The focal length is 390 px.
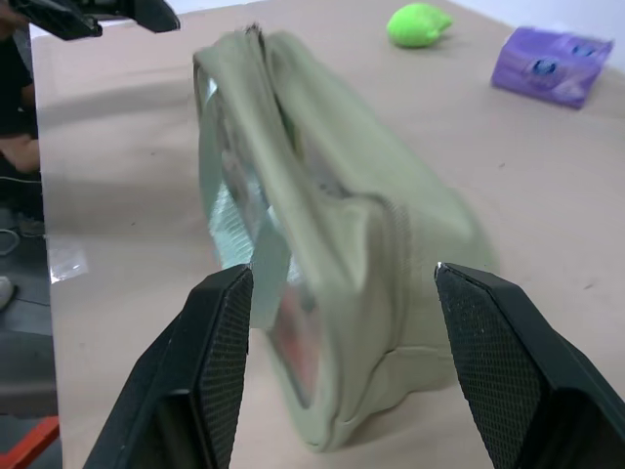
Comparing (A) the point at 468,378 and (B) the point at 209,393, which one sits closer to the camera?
(B) the point at 209,393

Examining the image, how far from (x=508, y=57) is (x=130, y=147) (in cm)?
47.9

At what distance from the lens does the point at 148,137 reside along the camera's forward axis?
0.44m

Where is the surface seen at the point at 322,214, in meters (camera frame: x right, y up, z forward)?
(0.007, 0.008, 0.155)

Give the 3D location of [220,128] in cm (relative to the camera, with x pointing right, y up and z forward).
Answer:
(-4.9, 6.0, 21.9)

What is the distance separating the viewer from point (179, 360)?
0.210ft

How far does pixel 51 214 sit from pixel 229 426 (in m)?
0.36

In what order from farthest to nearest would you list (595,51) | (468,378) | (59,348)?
(595,51), (59,348), (468,378)

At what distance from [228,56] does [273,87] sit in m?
0.03

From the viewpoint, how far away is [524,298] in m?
0.08

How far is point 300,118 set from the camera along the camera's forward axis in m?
0.19

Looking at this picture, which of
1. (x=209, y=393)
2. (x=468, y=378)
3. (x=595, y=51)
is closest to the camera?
(x=209, y=393)

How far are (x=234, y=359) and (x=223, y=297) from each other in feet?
0.04

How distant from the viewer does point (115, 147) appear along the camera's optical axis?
0.42 m

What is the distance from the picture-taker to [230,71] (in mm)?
198

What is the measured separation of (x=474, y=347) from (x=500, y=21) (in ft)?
2.58

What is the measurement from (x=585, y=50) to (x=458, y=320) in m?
0.54

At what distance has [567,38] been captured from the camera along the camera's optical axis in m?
0.48

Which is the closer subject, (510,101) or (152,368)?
(152,368)

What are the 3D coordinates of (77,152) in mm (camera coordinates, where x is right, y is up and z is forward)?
(-250, 88, 420)

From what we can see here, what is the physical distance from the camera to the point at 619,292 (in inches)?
11.49

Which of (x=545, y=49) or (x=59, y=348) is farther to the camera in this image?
(x=545, y=49)

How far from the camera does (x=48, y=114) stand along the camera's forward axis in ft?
1.56
